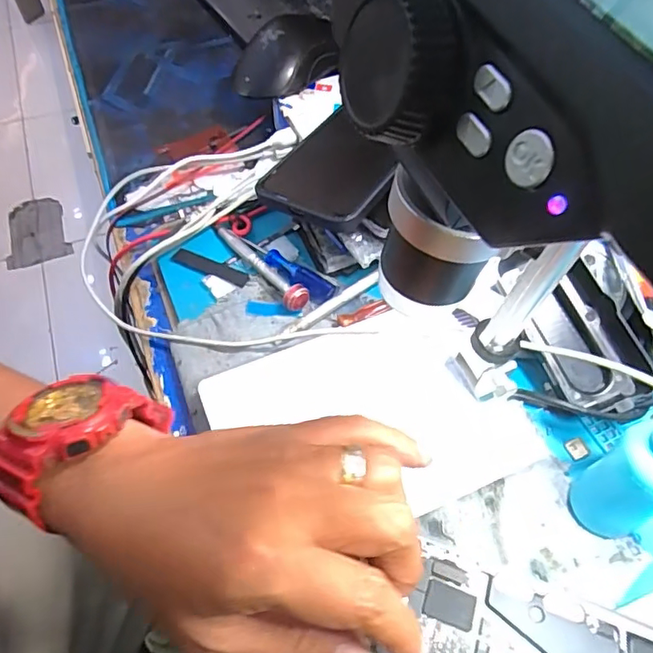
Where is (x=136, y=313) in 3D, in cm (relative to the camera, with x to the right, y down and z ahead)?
(-13.3, -0.9, 36.8)

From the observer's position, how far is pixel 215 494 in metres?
0.198

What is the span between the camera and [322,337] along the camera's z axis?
1.070 feet

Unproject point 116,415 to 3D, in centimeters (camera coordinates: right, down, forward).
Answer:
(-9.2, 3.9, 23.0)

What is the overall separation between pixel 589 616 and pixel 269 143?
1.204 feet

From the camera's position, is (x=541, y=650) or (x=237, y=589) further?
(x=541, y=650)

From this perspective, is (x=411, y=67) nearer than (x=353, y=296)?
Yes

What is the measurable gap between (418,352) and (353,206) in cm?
10.0

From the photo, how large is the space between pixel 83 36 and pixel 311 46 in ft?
0.979

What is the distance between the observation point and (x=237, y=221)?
1.275ft

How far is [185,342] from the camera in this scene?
33.8 cm

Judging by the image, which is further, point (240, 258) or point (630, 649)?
point (240, 258)

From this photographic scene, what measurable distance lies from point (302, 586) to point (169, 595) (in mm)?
54

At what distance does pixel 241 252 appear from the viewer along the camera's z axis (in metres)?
0.369

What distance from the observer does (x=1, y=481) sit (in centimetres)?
22.5

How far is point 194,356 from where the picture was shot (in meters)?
0.333

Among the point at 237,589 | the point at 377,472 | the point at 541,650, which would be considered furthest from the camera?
the point at 541,650

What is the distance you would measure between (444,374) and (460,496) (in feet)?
0.237

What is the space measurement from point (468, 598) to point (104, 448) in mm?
178

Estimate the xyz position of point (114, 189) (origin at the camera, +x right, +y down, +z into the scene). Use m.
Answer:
(-0.170, -0.110, 0.420)

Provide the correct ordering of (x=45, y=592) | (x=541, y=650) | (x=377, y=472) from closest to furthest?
1. (x=377, y=472)
2. (x=541, y=650)
3. (x=45, y=592)

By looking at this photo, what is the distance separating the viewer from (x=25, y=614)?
0.437m

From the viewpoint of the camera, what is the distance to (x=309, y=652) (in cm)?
19.8
